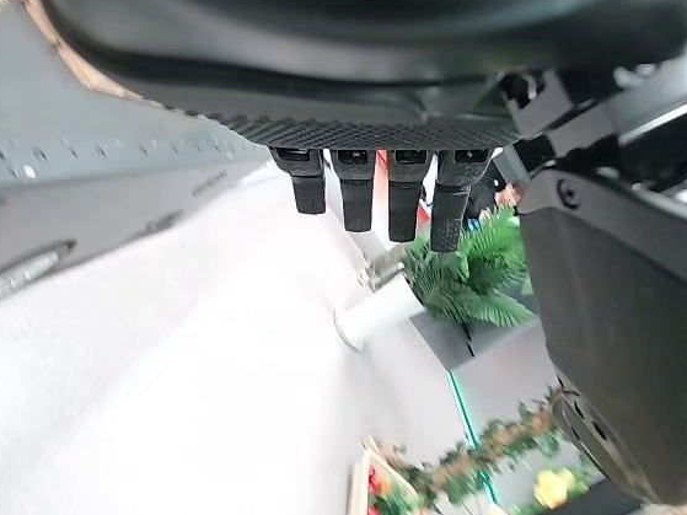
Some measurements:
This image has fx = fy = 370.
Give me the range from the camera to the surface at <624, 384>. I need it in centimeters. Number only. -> 5.9
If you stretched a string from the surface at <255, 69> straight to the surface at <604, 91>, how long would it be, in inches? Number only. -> 1.9
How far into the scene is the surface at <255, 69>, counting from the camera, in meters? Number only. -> 0.054
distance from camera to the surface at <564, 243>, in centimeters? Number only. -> 6.1
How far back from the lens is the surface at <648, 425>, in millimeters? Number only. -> 58
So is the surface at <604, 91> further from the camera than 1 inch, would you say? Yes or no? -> yes
